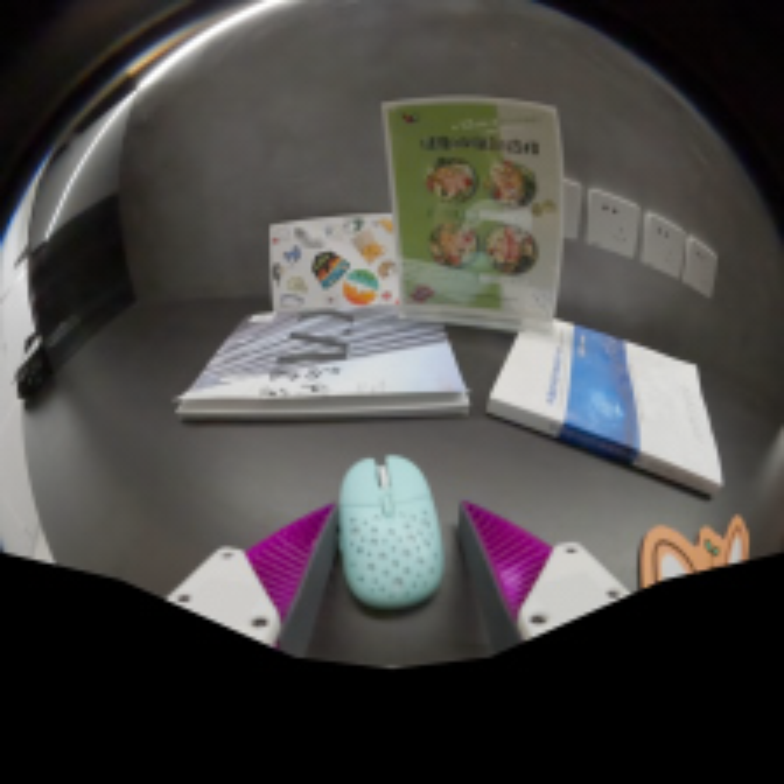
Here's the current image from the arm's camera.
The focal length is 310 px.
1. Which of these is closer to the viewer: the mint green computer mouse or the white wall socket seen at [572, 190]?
The mint green computer mouse.
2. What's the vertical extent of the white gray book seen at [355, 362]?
2.4 centimetres.
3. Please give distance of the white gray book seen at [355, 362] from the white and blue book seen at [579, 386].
23.9 centimetres.
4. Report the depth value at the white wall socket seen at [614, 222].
29.6 centimetres.
